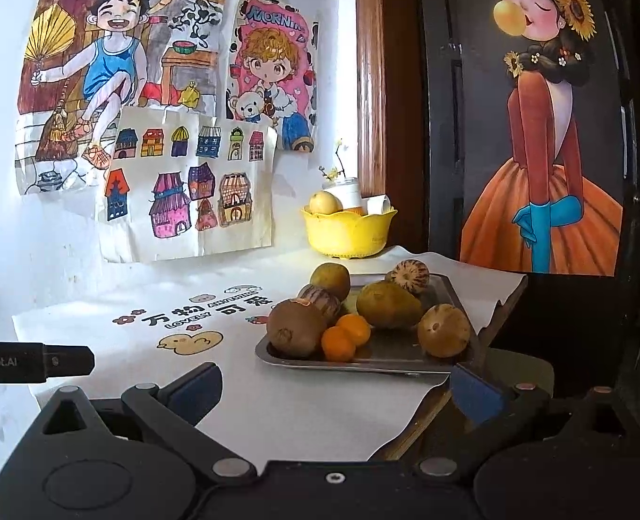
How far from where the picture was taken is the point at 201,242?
61.8 centimetres

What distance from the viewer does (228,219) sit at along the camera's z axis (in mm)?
660

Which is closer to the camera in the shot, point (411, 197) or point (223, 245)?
point (223, 245)

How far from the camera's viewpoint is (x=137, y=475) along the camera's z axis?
0.154 feet

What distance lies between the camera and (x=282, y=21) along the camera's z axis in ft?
2.213

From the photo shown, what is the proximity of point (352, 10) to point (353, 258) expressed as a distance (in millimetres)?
663

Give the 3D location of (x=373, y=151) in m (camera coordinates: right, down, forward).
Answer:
(0.125, -0.257, 0.804)

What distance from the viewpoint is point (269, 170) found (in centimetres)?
72.6

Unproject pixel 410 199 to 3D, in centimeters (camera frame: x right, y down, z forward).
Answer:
(24.0, -16.5, 91.7)

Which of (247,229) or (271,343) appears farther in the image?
(247,229)

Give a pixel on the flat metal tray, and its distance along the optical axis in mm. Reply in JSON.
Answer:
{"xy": [379, 364], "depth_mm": 278}

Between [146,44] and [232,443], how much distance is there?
60.7cm

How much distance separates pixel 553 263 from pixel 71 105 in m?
1.251

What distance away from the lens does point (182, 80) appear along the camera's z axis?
1.772 feet

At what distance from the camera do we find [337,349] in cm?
29.4

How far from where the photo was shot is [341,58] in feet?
2.640

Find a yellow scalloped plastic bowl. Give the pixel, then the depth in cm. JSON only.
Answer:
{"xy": [348, 234], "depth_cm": 68.8}

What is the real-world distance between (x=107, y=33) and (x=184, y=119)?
0.220 meters

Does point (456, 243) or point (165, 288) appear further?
point (456, 243)
